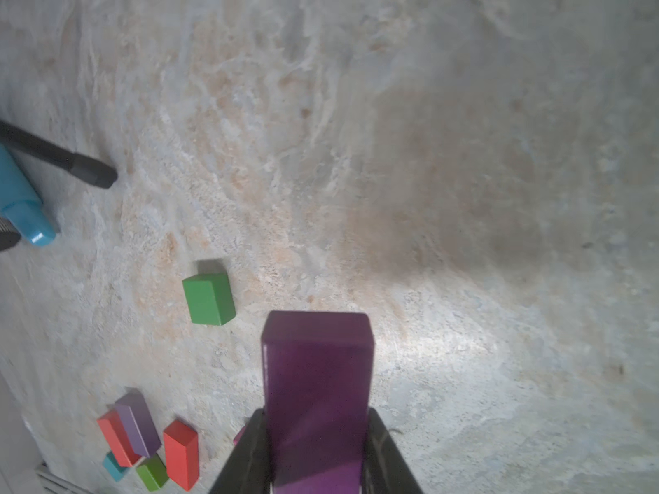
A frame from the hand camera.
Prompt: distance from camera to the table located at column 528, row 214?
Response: Its depth is about 0.119 m.

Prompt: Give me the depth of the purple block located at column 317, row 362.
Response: Around 0.074 m.

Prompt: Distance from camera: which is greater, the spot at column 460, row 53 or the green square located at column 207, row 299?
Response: The green square located at column 207, row 299 is further away.

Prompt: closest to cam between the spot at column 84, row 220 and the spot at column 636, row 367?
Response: The spot at column 636, row 367 is nearer the lens.

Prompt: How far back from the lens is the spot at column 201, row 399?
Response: 0.241 m.

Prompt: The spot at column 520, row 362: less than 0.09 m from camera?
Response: No.

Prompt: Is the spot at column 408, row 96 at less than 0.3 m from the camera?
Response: Yes.

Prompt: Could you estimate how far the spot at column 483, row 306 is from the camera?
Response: It's roughly 0.132 m from the lens.

